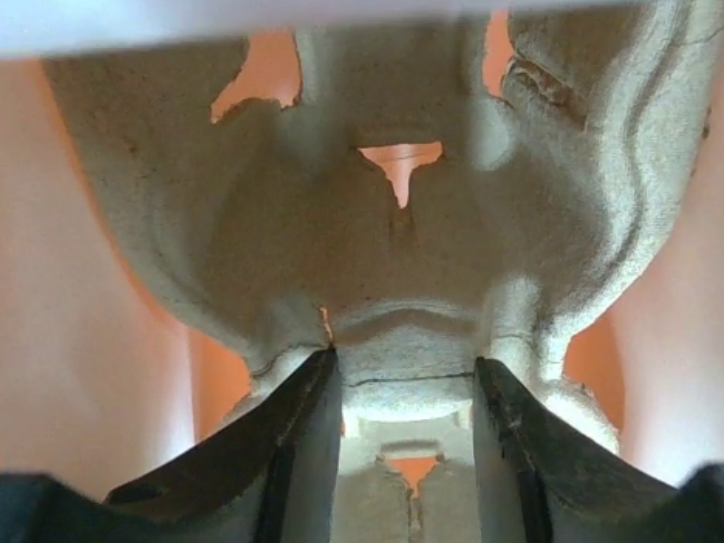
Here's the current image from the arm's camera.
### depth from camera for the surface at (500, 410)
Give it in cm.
10.6 cm

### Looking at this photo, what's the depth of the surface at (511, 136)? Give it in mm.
139 mm

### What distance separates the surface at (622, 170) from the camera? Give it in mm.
114 mm

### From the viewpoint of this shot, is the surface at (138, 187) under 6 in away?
yes

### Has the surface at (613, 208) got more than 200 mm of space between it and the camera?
no

